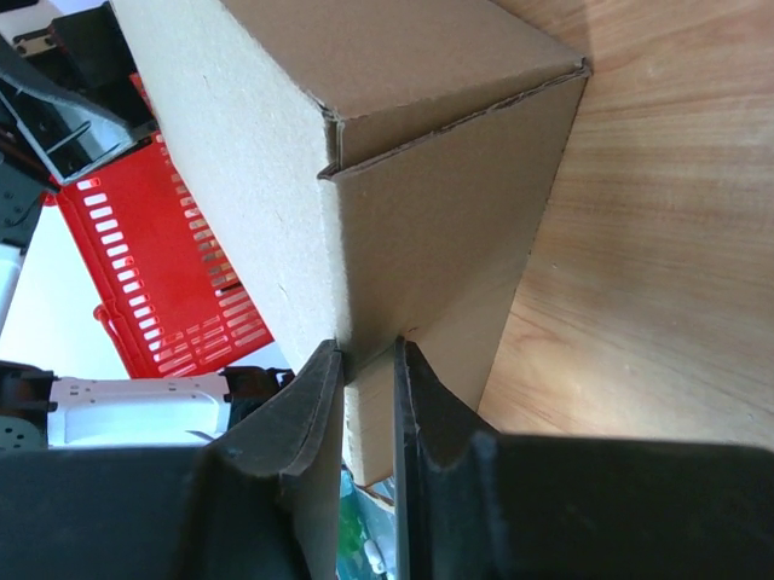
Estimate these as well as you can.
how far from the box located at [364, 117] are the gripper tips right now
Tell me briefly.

The box located at [364, 117] is located 7.6 cm from the end effector's fingertips.

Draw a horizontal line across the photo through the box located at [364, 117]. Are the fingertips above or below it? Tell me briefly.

The fingertips appear below the box located at [364, 117] in the photo.

